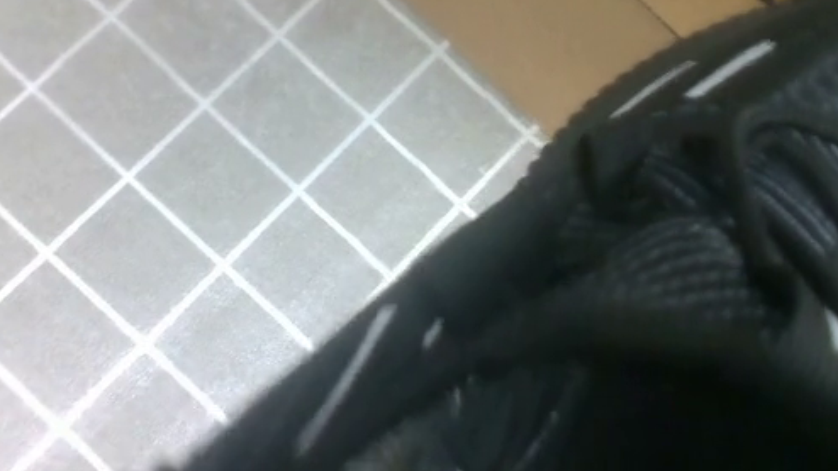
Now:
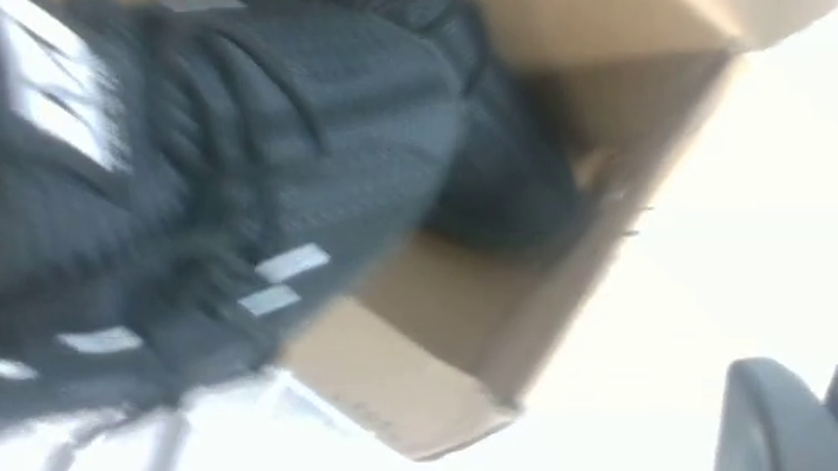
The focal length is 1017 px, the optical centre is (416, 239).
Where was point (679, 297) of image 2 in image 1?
out of view
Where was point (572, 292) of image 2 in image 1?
out of view
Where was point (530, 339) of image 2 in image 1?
out of view
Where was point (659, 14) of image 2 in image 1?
out of view
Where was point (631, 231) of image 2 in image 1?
out of view
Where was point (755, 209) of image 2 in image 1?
out of view
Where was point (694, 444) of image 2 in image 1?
out of view
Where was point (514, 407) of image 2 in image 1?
out of view
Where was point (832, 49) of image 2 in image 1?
out of view
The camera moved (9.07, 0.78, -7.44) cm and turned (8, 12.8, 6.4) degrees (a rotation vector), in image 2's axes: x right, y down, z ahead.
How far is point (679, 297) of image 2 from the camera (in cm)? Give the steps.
In image 1: out of view, so can't triangulate
Depth by eye: about 55.9 cm
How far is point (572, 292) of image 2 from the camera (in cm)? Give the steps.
In image 1: out of view, so can't triangulate
Depth by eye: about 41.2 cm
